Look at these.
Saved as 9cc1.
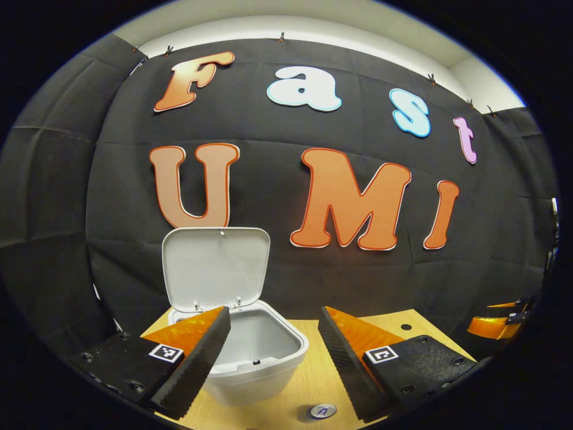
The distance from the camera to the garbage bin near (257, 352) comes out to 15.6 inches.
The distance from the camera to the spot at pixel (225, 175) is 19.1 inches.
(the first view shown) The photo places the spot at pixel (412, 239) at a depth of 22.8 inches.
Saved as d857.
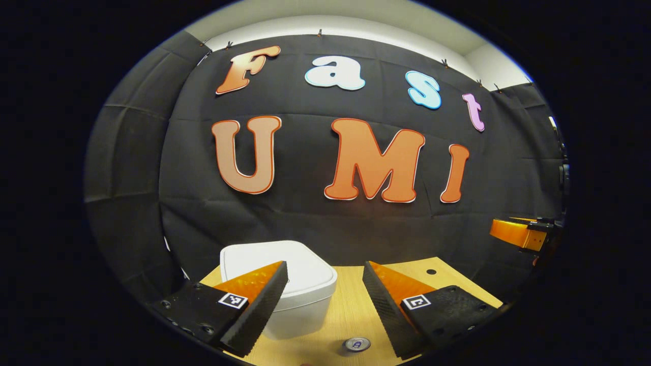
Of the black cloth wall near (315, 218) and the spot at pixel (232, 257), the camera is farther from the black cloth wall near (315, 218).
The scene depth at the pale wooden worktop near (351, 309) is 15.3 inches.
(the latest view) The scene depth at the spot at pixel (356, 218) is 23.4 inches.
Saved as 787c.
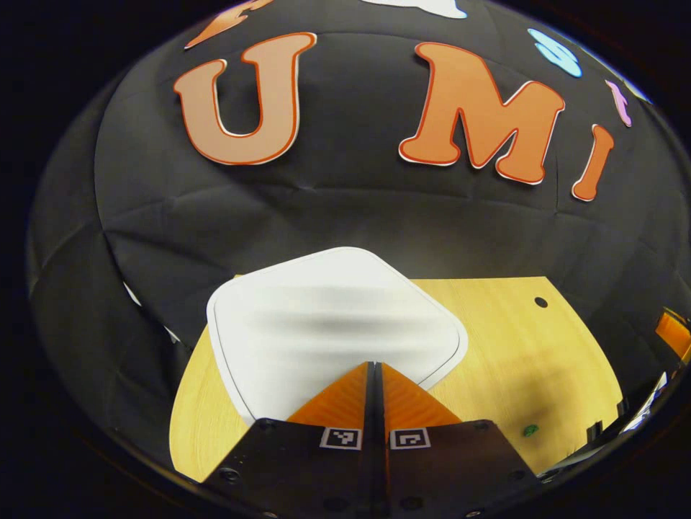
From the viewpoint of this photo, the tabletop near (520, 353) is 15.9 inches away.
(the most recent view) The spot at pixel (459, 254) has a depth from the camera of 21.1 inches.
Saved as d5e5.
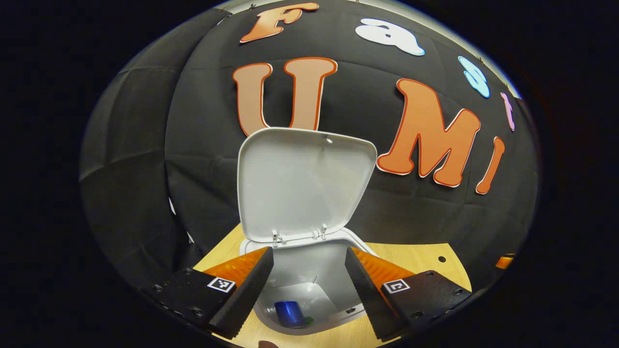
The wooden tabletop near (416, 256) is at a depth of 17.8 inches.
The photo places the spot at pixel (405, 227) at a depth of 19.6 inches.
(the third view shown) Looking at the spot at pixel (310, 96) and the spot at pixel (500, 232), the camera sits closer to the spot at pixel (310, 96).
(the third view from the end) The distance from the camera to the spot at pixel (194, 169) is 20.3 inches.
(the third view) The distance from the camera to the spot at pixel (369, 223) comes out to 19.0 inches.
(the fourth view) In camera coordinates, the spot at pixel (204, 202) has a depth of 21.1 inches.
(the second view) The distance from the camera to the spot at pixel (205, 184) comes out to 21.4 inches.
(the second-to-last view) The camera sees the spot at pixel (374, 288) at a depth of 9.7 inches.
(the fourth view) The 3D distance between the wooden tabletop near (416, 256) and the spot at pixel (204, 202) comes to 36.6 inches.
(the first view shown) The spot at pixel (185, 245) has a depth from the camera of 11.0 inches.
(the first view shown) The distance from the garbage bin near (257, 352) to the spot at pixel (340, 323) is 18.3 inches.
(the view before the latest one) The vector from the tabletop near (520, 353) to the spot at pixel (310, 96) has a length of 30.1 inches.
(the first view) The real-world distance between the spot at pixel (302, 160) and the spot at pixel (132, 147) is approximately 22.9 inches.
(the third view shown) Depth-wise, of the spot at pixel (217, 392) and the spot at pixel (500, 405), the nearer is the spot at pixel (500, 405).
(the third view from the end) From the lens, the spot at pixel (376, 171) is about 22.0 inches away.
